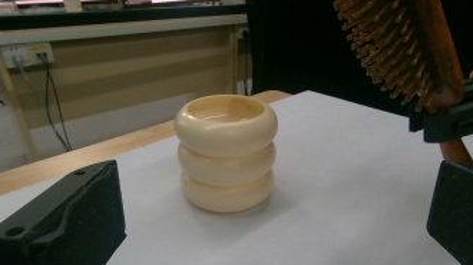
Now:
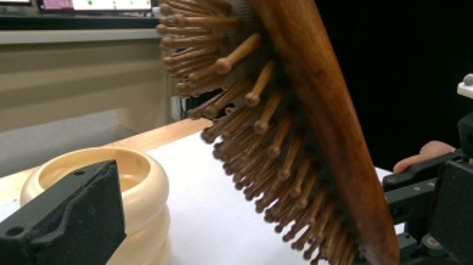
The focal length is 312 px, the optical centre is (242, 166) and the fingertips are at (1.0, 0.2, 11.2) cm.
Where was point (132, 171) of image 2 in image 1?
[242, 114]
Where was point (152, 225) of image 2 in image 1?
[263, 152]
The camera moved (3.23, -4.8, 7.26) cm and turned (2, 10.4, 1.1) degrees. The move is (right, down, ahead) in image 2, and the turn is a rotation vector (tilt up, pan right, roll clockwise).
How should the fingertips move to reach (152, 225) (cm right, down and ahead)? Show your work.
In image 1: (263, 152)
Lens distortion: small
Corrected for the turn = (263, 152) rotated by (-2, -10.4, -1.1) degrees = (206, 163)
Disparity in y = 163 - 225 = -62 px
Pixels from centre = 163 - 166 = -3 px
Depth = (focal length × move down - pixels from centre × move ahead) / disparity = (312 × (-4.8) - (-3) × 7.26) / (-62) = (-1497.6 - (-21.78)) / (-62) = -1475.82 / (-62) = 23.8 cm
Right of the camera = (x - centre x) × depth / focal length = (152 - 242) × 23.8 / 312 = -6.9 cm
Down from the camera = (y - centre y) × depth / focal length = (225 - 166) × 23.8 / 312 = 4.5 cm
From the fingertips = (right, down, depth) - fingertips = (-6.9, 4.5, 23.8) - (1.0, 0.2, 11.2) = (-7.9, 4.3, 12.6) cm
Between the fingers? no
